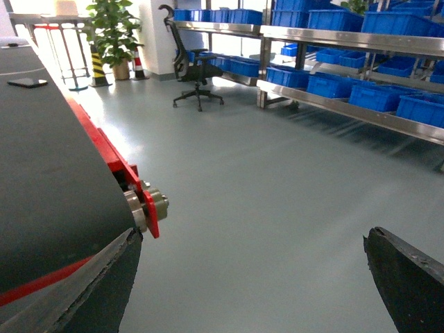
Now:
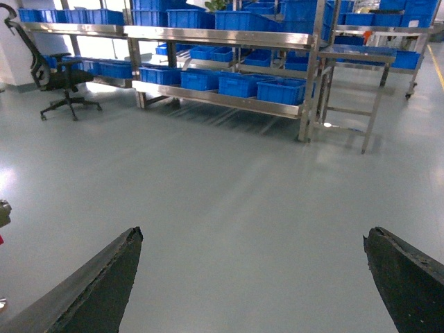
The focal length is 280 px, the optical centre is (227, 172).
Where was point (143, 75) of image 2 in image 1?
[270, 75]
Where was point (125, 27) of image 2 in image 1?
[261, 27]
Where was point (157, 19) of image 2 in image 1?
[296, 19]
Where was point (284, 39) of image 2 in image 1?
out of view
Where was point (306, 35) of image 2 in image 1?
out of view
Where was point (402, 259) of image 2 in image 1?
on the gripper
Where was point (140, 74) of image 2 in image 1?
[266, 74]
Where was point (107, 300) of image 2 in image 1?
on the gripper
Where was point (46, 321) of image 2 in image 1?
on the gripper
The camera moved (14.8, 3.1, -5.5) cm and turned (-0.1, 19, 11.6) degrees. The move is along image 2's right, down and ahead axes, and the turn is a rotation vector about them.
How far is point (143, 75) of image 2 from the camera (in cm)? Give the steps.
In image 1: (270, 75)
Lens distortion: small
With the camera's turn undone = (270, 75) rotated by (0.1, -19, -11.6) degrees = (156, 76)
Shift in x = 156 − 143 = 13 px
Pixels from centre = 156 − 227 = -71 px
Depth = (focal length × move right − pixels from centre × move ahead) / shift = (280 × 14.8 − (-71) × (-5.5)) / 13 = (4144 − 390.5) / 13 = 3753.5 / 13 = 288.7 cm
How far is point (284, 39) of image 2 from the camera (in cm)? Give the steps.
In image 1: out of view, so can't triangulate
Estimated depth ≈ 206.3 cm
